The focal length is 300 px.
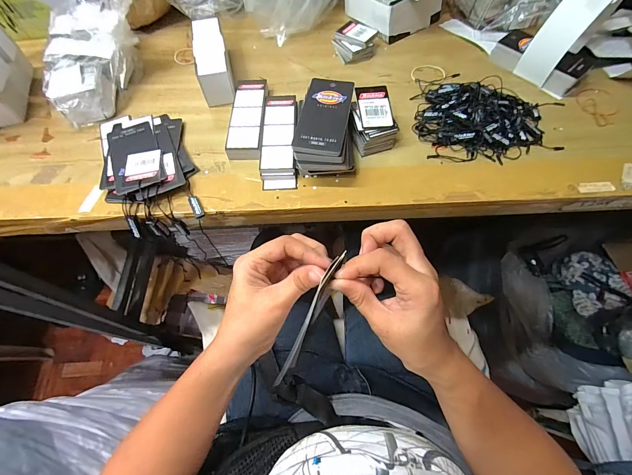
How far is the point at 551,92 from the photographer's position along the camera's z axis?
383 mm

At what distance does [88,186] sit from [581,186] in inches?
20.92

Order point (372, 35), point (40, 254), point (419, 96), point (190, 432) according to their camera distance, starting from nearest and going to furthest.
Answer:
1. point (190, 432)
2. point (419, 96)
3. point (372, 35)
4. point (40, 254)

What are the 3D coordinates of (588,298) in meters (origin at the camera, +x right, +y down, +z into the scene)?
(0.669, 0.150, 0.733)

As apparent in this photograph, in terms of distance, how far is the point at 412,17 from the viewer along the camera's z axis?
1.447 ft

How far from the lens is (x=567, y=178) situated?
1.058 ft

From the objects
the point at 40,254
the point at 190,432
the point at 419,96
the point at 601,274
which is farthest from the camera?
the point at 40,254

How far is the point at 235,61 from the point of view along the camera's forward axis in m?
0.434

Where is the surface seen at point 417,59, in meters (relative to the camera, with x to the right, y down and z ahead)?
(0.144, -0.253, 0.425)

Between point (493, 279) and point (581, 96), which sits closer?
point (581, 96)

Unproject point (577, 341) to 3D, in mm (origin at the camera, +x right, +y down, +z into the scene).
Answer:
(607, 241, 695)

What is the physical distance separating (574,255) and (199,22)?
0.955 m

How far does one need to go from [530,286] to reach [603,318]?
0.558 feet

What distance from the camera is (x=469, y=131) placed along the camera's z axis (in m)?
0.337

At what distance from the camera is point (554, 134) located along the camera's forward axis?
0.351 m

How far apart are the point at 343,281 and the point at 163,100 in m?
0.357

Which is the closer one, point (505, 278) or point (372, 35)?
point (372, 35)

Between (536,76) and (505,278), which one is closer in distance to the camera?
(536,76)

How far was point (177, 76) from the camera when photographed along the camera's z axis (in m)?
0.421

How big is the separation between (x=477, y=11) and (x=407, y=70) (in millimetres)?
156

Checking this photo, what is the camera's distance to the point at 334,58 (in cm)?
43.3

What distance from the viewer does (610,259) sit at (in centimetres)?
73.5

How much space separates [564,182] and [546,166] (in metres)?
0.026
